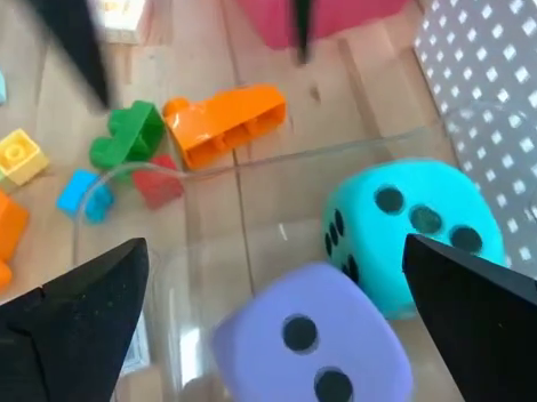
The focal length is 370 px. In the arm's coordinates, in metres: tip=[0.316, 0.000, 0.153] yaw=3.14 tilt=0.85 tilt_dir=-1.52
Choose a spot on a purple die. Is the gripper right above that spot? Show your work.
Purple die: pixel (305, 345)
Going straight down, the gripper lands at: (282, 313)
Gap right in the picture ≈ 0.010 m
Gap up in the picture ≈ -0.015 m
Picture right, in the arm's axes = (cos(yaw), sin(yaw)) = (cos(3.14), sin(3.14)) = (-1.000, 0.002)
Picture up, in the arm's axes = (-sin(yaw), cos(yaw)) = (-0.002, -1.000)
Move = gap right * picture right + gap up * picture up = 0.010 * (-1.000, 0.002) + (-0.015) * (-0.002, -1.000) = (-0.010, 0.015) m
New position = tip + move = (0.316, 0.000) + (-0.010, 0.015) = (0.306, 0.015) m
Distance to move = sqrt((-0.010)^2 + 0.015^2) = 0.018 m
Lined up (within 0.02 m)? 0.018 < 0.02, so yes
